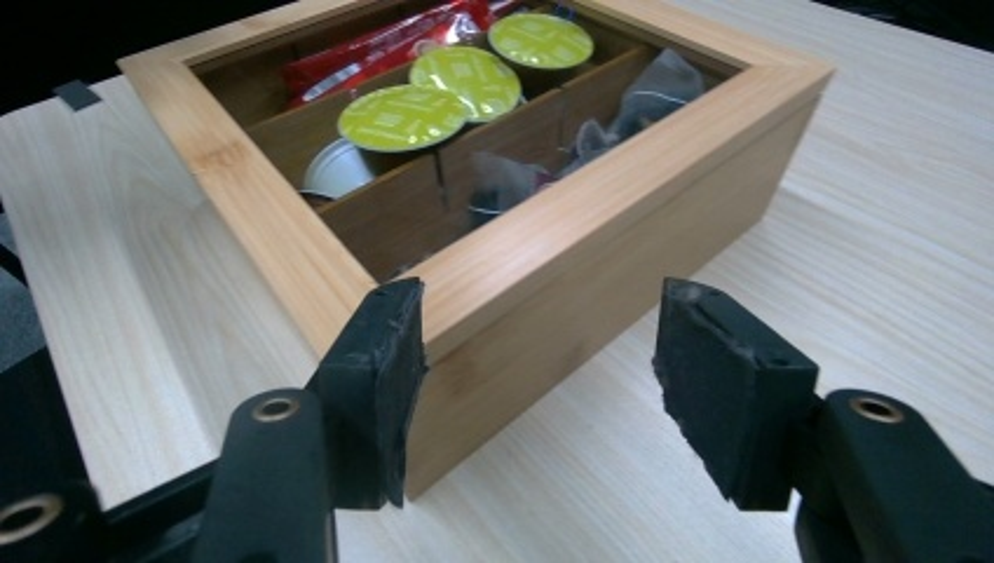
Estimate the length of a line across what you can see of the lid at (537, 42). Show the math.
Actual size ≈ 5.2 cm
Edges: (491, 42), (591, 42)
Size in pixels = 591 − 491 = 100 px
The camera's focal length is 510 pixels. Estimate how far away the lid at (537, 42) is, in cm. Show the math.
Distance from the camera = focal length × actual size ÷ size in pixels = 510 × 5.2 ÷ 100 = 26.5 cm
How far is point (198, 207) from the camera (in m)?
0.303
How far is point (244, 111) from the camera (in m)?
0.278
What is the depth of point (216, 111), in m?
0.207
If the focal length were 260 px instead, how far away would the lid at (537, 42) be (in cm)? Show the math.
Distance from the camera = focal length × actual size ÷ size in pixels = 260 × 5.2 ÷ 100 = 13.5 cm
